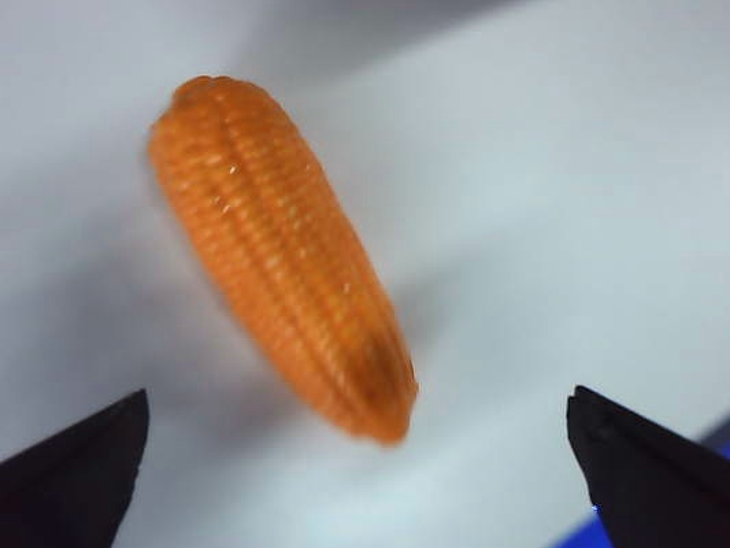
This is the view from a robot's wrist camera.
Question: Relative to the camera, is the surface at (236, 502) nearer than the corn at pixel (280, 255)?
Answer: no

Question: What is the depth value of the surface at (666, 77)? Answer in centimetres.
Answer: about 28.0 cm

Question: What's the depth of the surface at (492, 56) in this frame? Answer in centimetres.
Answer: about 26.7 cm

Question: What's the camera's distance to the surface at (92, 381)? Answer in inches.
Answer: about 8.9 in

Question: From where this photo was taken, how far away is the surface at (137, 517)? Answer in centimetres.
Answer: about 22.3 cm

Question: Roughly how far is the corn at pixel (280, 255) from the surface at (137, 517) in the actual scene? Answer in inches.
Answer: about 4.5 in

